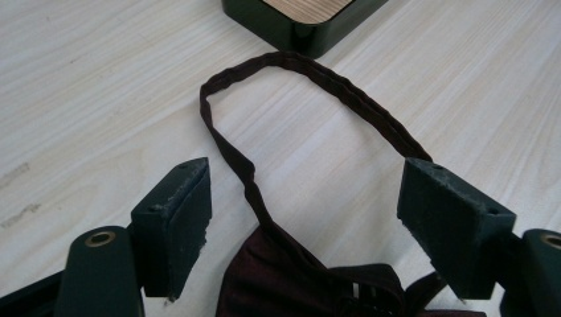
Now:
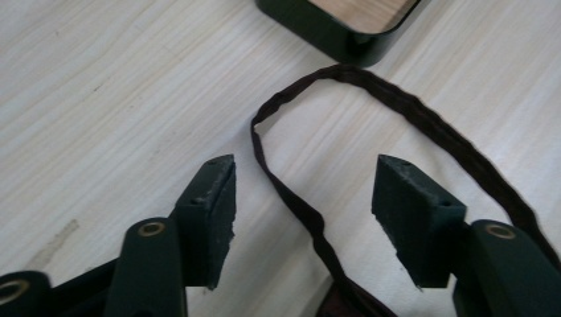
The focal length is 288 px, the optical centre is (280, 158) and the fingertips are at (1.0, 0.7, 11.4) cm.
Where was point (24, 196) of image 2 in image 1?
out of view
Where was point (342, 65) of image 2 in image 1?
[285, 52]
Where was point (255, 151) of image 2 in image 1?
[202, 112]
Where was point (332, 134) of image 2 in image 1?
[275, 108]
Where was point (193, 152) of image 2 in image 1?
[150, 114]
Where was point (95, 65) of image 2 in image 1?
[76, 44]
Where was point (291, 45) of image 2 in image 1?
[249, 40]
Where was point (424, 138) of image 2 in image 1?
[354, 115]
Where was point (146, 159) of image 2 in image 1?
[105, 117]
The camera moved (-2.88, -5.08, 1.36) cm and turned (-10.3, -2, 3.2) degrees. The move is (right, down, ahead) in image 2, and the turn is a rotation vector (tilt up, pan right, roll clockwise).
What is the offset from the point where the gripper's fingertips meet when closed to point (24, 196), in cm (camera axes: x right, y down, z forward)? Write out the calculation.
In image 1: out of view, so can't triangulate
Depth by eye ≈ 15.3 cm
Right of the camera ≈ -13.8 cm
Down from the camera ≈ 2.0 cm
From the fingertips = (right, down, depth) - fingertips = (-13.8, 2.0, 15.3) - (1.0, 0.7, 11.4) = (-14.8, 1.3, 3.9) cm
Between the fingers? no
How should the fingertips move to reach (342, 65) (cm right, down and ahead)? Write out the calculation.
In image 1: (285, 52)
Lens distortion: small
Corrected for the turn = (285, 52) rotated by (10.3, 2, -3.2) degrees = (288, -12)
Shift in y = -12 - 65 = -77 px
Pixels from centre = -12 - 158 = -170 px
Depth = (focal length * move down - pixels from centre * move ahead) / shift = (288 * (-5.08) - (-170) * 1.36) / (-77) = (-1463.04 - (-231.2)) / (-77) = -1231.84 / (-77) = 16.0 cm
Right of the camera = (x - centre x) * depth / focal length = (342 - 280) * 16.0 / 288 = 3.4 cm
Down from the camera = (y - centre y) * depth / focal length = (65 - 158) * 16.0 / 288 = -5.2 cm
From the fingertips = (right, down, depth) - fingertips = (3.4, -5.2, 16.0) - (1.0, 0.7, 11.4) = (2.4, -5.9, 4.6) cm
Between the fingers? no
